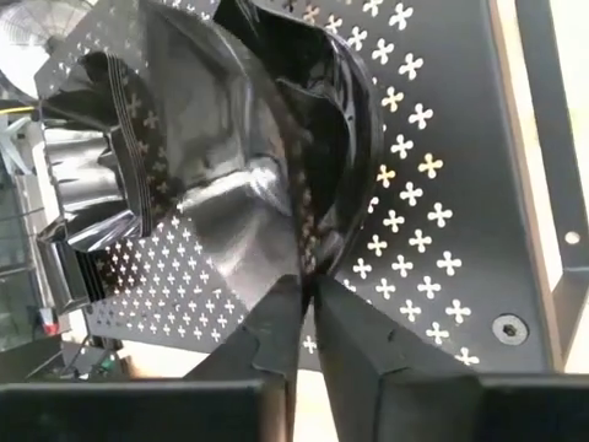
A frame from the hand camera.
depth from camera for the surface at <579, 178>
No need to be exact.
22 cm
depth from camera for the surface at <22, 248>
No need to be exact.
345 cm
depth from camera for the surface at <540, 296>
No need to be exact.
12 cm
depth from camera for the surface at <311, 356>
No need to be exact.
17 cm
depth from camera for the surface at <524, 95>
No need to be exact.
23 cm
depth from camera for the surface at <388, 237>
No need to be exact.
14 cm
